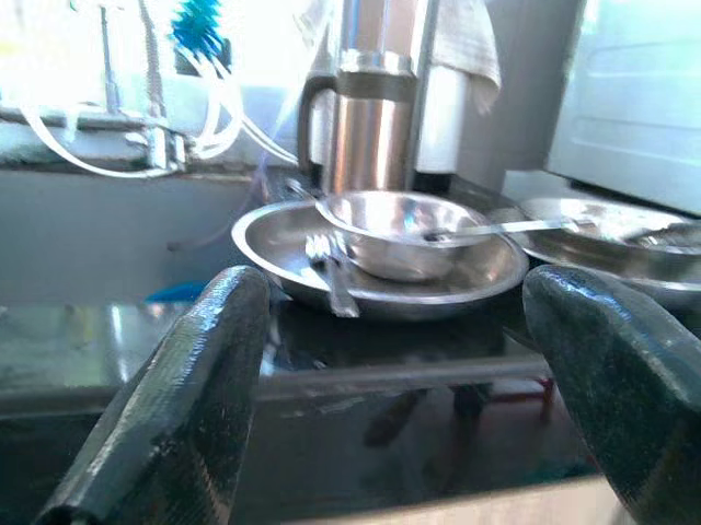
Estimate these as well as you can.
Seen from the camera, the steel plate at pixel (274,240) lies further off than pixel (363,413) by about 4 inches.
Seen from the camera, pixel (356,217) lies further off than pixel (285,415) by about 5 inches.
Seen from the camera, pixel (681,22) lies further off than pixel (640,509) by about 15 inches.
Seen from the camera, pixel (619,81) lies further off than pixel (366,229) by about 7 inches.
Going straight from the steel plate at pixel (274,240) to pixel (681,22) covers 19 inches.
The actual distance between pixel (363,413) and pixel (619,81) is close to 20 inches.
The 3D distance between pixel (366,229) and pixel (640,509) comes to 11 inches.
